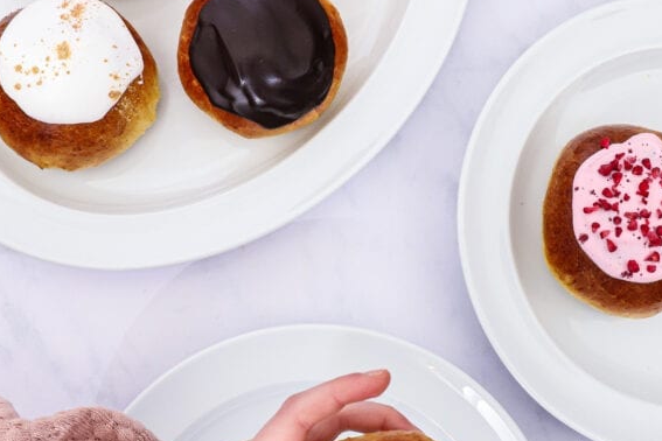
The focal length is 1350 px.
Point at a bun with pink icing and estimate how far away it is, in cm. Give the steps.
Location: (627, 218)
Opposite edges: (622, 314), (634, 127)
Size in pixels = sqrt((634 - 622)^2 + (314 - 127)^2) = 187 px
True size ≈ 8.7 cm
Depth = focal length * true size / size in pixels = 1350 * 8.7 / 187 = 62.8 cm
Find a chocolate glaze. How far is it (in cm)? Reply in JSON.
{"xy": [265, 49], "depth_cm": 63.7}
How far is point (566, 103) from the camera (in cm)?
67.8
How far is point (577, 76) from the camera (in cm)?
66.3
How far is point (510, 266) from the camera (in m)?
0.649
